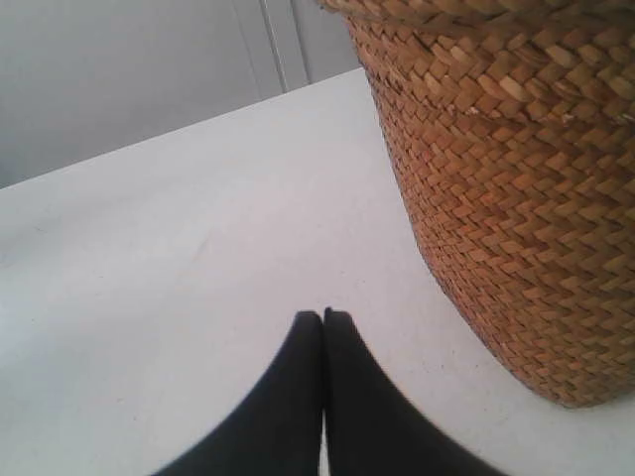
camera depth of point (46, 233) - 52.3 centimeters
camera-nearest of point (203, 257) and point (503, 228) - Point (503, 228)
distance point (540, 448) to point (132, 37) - 72.5 centimeters
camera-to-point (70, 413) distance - 30.9 centimeters
